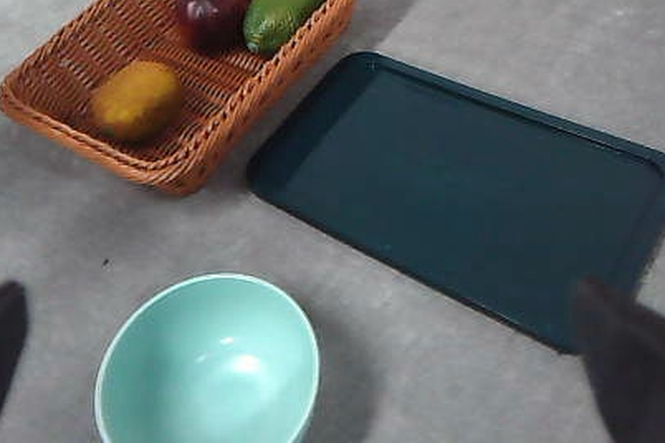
**Question:** From which side should air be blown at the plate @ (468, 190) to move it away from the photo's middle, left or right?
**Answer:** left

**Question:** Of the left or right border of the picture, which does the yellow-brown fruit sit nearer to?
**Answer:** left

